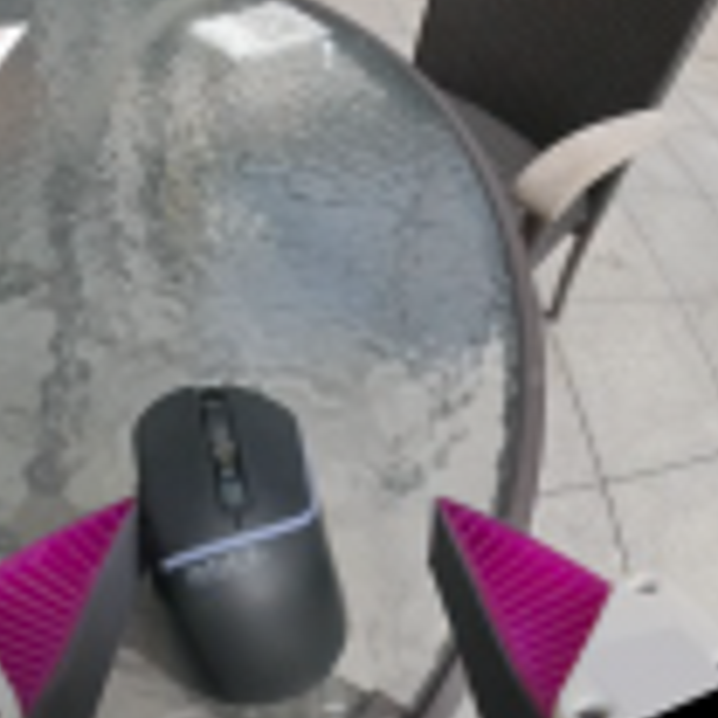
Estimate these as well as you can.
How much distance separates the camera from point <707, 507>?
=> 44.5 inches or so.
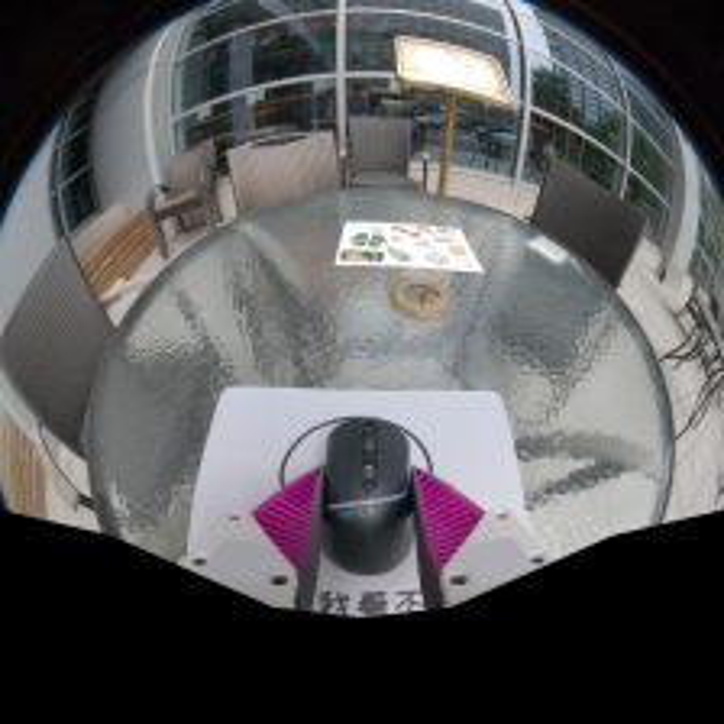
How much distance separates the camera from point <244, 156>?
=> 35.0 inches or so.
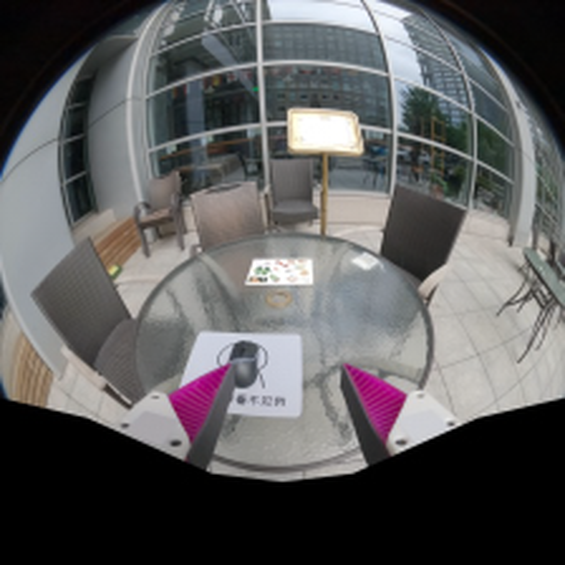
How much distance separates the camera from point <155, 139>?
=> 95.9 inches or so.
